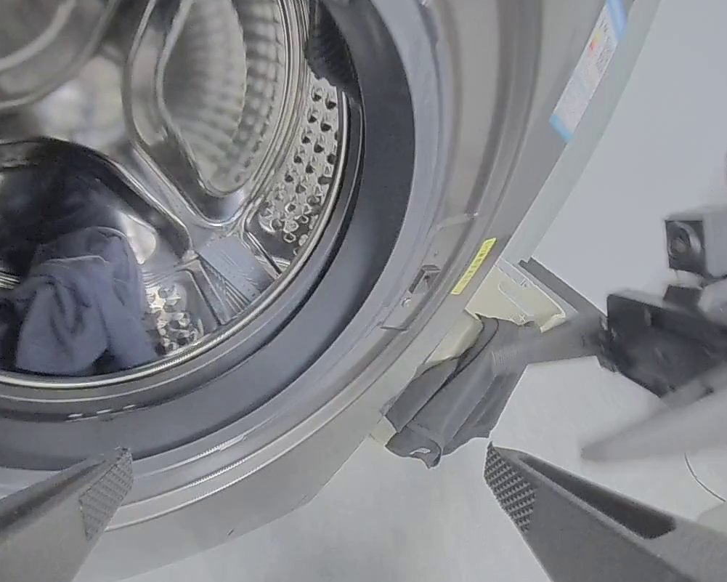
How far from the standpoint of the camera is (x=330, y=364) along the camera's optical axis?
0.280 m

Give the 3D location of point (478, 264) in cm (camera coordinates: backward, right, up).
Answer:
(-32.1, 9.9, 2.2)

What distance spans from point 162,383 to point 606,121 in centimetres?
237.0

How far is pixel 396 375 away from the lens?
1.246 ft

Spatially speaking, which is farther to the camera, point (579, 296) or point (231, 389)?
point (579, 296)

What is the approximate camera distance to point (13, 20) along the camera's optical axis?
0.185 metres

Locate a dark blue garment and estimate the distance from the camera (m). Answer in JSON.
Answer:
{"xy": [70, 304], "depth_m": 0.240}

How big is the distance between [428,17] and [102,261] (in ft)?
1.010

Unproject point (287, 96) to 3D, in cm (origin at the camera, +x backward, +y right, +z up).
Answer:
(-42.2, -8.9, 24.2)

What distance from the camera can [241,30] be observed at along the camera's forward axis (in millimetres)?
344

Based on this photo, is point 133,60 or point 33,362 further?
point 133,60

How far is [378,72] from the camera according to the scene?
0.153 m

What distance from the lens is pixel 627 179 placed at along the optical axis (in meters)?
1.853

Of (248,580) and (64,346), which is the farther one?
(248,580)

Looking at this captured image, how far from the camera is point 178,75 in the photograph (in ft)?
1.063

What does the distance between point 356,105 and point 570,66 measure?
0.163 meters

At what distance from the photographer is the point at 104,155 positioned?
12.53 inches

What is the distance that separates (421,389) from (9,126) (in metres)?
0.644
